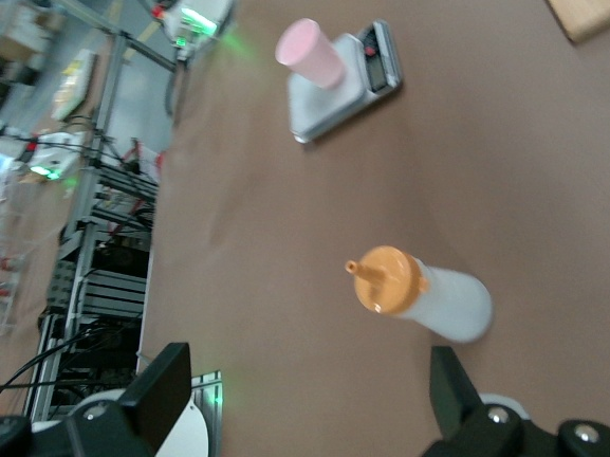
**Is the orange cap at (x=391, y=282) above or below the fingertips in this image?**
above

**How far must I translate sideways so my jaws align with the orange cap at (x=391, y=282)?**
0.052 meters right

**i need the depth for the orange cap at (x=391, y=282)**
0.318 meters

